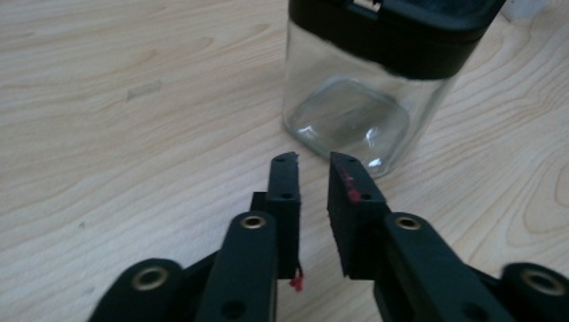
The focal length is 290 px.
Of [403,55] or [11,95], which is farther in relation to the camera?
[11,95]

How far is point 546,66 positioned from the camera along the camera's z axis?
0.231m

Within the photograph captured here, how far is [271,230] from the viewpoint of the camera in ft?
0.225

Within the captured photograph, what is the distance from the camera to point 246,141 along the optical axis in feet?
0.547

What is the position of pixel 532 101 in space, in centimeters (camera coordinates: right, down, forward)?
(17.4, -4.2, 20.4)

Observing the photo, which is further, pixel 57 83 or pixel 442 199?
pixel 57 83

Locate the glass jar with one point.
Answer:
(363,87)

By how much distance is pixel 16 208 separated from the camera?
0.134 m

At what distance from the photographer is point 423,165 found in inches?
6.45

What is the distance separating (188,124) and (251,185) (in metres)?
0.057

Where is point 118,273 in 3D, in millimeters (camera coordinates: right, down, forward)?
(-69, 47, 120)

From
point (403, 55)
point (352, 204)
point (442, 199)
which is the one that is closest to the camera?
point (352, 204)

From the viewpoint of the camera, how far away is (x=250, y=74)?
0.666ft

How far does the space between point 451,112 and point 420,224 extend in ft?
0.498

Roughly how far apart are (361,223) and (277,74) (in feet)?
0.500

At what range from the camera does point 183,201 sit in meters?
0.142

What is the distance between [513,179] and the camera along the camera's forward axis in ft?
0.531

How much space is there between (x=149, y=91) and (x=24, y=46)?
10.7 centimetres
